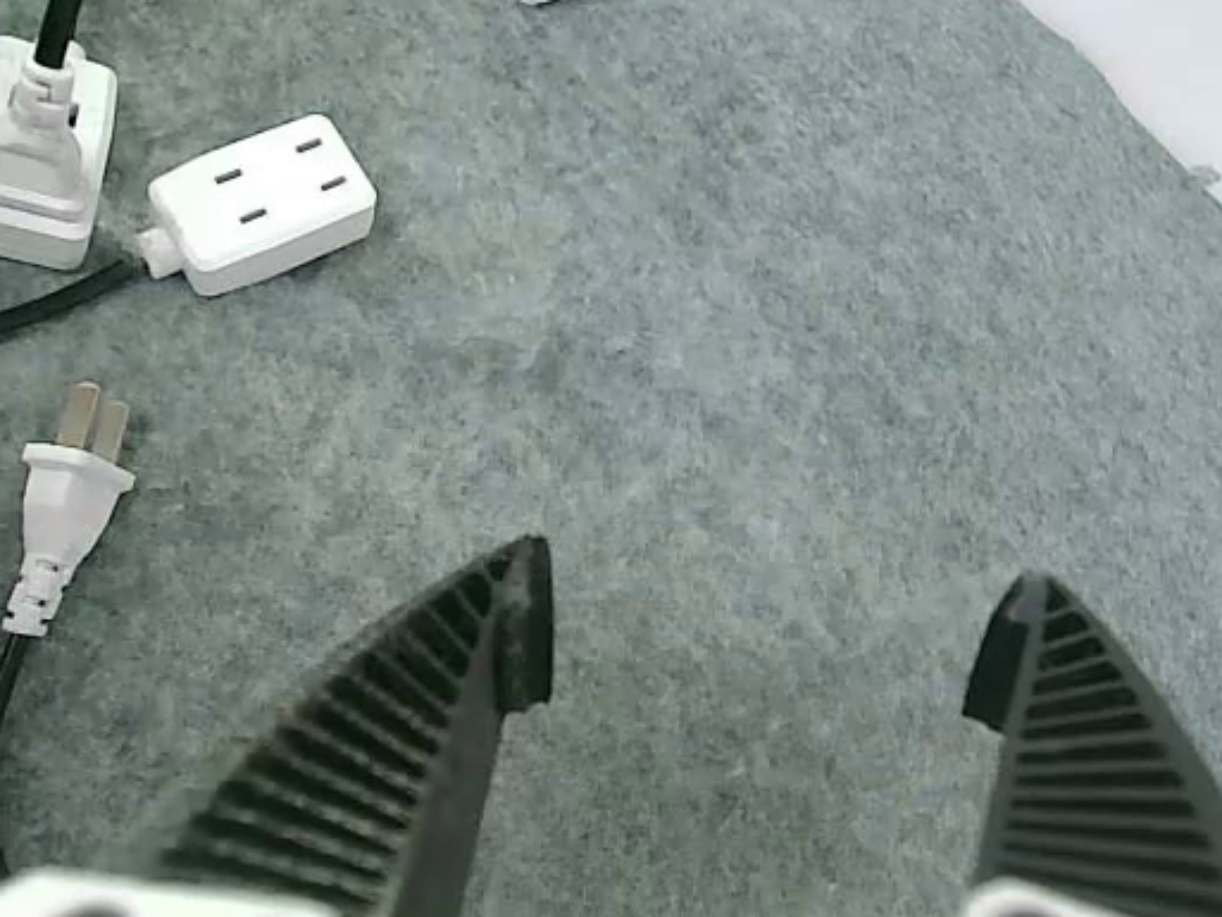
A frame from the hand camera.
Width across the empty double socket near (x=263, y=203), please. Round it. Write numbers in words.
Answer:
Three centimetres.
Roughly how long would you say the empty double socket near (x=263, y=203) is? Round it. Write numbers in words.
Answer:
Five centimetres.
